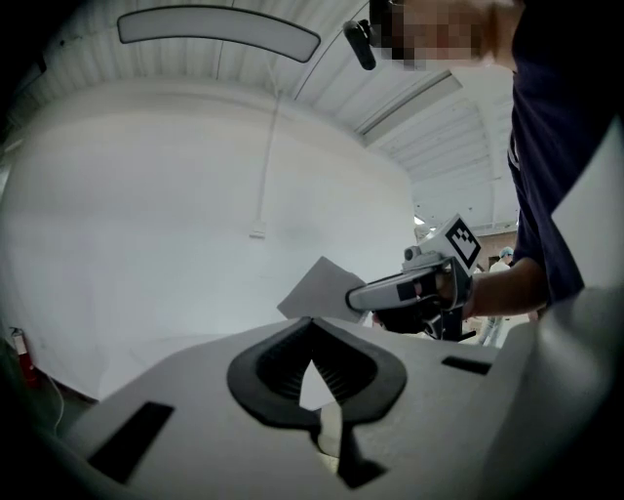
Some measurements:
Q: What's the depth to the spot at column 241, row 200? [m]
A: Approximately 0.741 m
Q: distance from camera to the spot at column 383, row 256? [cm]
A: Approximately 129.8 cm
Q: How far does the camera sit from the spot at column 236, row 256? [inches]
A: Approximately 28.0 in
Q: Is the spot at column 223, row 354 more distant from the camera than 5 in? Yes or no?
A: No
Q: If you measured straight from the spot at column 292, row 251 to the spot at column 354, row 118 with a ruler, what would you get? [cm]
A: Approximately 149.1 cm
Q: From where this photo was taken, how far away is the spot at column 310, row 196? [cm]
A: Approximately 95.8 cm
